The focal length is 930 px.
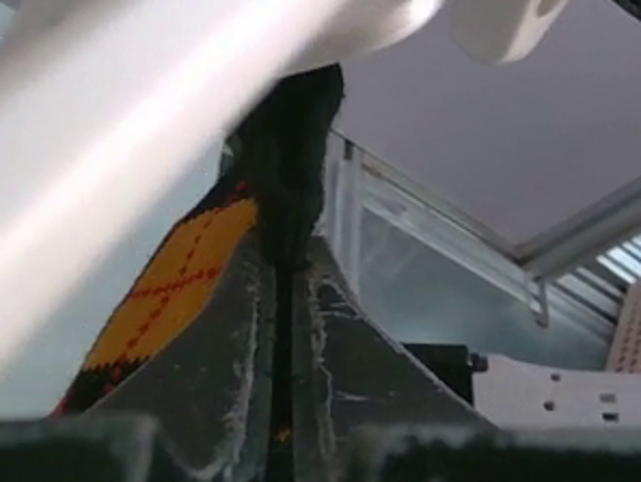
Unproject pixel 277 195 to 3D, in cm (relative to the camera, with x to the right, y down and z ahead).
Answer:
(-0.6, -0.7, 13.5)

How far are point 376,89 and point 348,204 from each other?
0.094 m

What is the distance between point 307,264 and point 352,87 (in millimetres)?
616

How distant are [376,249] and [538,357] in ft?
0.628

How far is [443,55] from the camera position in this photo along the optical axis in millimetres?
701

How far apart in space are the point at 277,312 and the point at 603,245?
2.495 feet

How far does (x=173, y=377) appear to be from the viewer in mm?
89

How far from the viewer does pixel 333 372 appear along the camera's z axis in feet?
0.297

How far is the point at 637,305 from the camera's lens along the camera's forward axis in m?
0.918

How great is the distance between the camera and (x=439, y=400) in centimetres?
8.3

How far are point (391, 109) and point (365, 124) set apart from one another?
0.087 ft

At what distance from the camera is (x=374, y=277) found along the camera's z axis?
71.7 cm

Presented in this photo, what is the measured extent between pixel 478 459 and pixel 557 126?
29.43 inches

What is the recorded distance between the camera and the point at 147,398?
8.5cm

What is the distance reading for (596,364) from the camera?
876 millimetres

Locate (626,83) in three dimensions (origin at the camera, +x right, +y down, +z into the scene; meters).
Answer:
(0.236, -0.122, 0.712)

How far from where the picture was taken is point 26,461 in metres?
0.034

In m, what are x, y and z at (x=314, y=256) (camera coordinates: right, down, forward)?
(-0.001, 0.002, 0.132)
